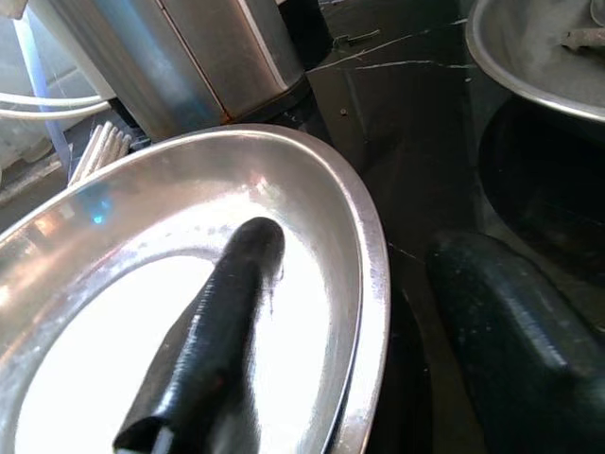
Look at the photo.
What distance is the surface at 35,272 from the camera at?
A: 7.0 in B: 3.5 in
A
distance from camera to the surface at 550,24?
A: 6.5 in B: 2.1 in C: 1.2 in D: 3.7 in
A
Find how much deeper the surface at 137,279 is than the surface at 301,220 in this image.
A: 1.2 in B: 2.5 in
A
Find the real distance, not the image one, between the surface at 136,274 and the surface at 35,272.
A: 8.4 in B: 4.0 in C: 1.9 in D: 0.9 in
C
